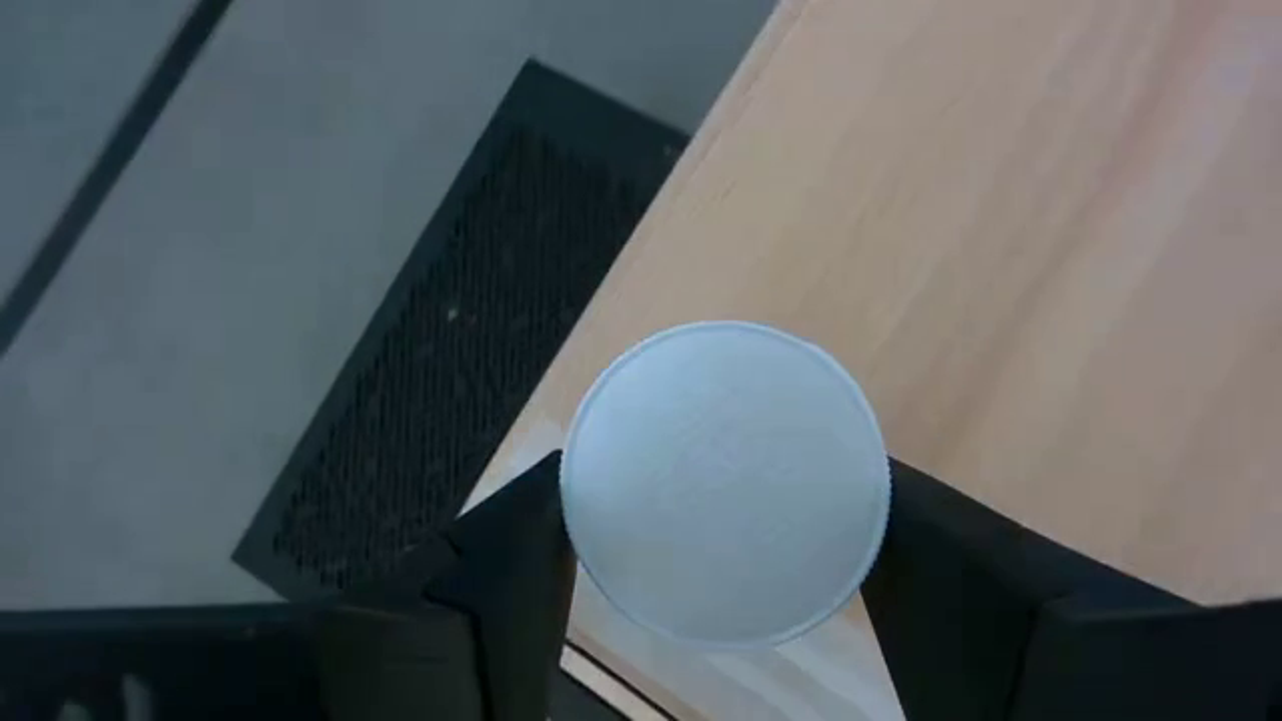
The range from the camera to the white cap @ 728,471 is nine centimetres.
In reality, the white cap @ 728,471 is four centimetres wide.
